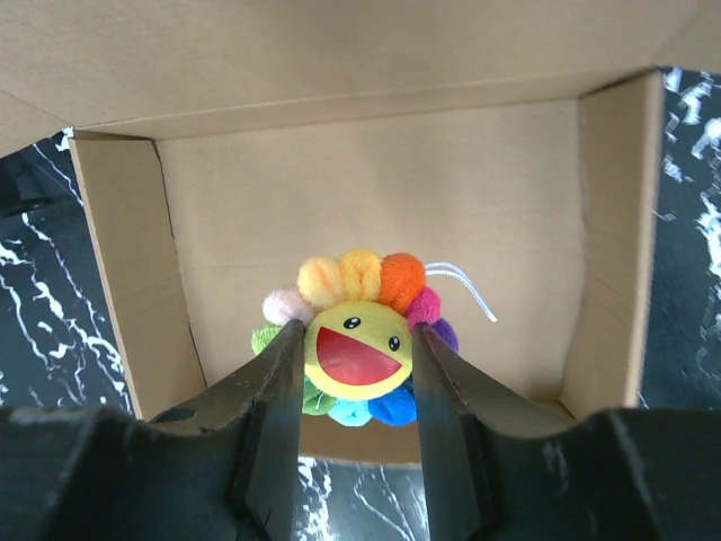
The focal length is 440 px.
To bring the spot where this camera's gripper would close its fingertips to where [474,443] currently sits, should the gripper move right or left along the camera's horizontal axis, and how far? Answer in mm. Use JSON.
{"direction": "right", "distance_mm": 17}

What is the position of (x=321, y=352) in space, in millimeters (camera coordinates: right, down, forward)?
(-14, 25, 141)

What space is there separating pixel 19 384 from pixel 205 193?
0.224 metres

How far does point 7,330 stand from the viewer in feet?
1.059

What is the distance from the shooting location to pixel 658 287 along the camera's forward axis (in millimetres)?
250

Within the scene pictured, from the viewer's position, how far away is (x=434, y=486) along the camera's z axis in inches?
3.81

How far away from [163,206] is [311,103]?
12.9 centimetres

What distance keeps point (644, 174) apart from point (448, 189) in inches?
3.87

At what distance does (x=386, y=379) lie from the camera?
0.145m

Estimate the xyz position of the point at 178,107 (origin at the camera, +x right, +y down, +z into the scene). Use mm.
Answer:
(-81, -73, 191)

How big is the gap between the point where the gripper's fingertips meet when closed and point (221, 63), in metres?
0.108

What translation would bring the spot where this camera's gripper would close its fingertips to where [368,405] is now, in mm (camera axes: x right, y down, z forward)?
(3, 27, 10)

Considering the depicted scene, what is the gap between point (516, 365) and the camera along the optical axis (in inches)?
10.75

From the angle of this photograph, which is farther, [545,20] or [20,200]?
[20,200]

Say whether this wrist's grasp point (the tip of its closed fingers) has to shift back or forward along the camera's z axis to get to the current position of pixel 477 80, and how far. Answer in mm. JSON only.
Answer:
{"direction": "forward", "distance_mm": 28}

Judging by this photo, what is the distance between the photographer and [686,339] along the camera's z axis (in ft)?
0.839

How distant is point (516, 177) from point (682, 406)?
0.180 metres

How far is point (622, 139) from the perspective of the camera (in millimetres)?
191

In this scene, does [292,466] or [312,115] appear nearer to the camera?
[292,466]

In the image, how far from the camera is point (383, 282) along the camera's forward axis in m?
0.139

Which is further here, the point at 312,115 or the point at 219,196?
the point at 219,196

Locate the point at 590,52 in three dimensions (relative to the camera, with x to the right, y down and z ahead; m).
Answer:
(0.081, -0.080, 0.157)

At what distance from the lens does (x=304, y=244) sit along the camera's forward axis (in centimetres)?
27.1

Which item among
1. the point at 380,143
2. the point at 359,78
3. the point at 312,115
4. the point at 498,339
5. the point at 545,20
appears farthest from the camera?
the point at 498,339

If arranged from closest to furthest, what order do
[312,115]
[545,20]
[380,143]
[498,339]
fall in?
[545,20]
[312,115]
[380,143]
[498,339]

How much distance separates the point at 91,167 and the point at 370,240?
15.0cm

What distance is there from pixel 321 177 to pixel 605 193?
15.1cm
